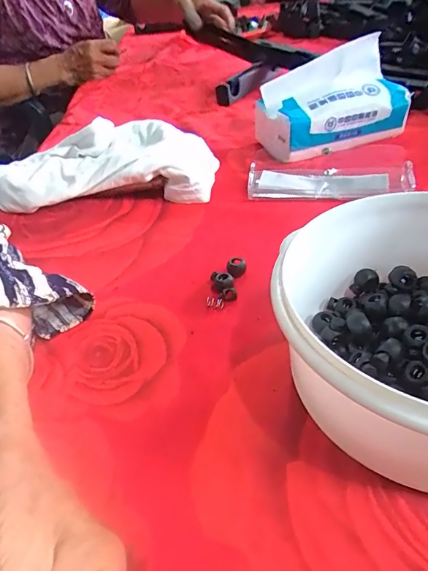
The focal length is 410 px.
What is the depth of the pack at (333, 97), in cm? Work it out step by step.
Opposite edges: (267, 152), (401, 85)
Physical size ≈ 17.5 cm
Apparent size = √((401 − 267)² + (152 − 85)²) = 150 px
Distance from the camera = focal length × physical size ÷ apparent size = 410 × 17.5 ÷ 150 = 47.8 cm
